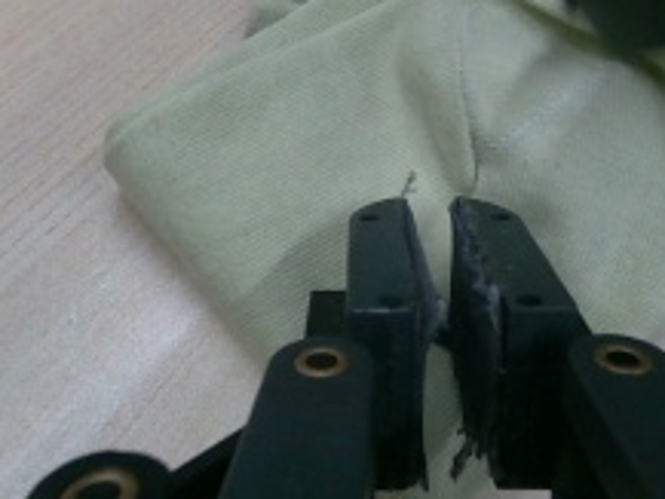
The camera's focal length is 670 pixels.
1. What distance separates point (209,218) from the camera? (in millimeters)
106 mm
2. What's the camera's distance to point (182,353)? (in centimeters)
11.4 cm
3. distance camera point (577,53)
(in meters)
0.127 m
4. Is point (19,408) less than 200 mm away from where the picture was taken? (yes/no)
Yes
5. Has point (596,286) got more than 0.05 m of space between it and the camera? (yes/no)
Yes
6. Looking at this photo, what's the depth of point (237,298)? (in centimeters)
10.5 cm
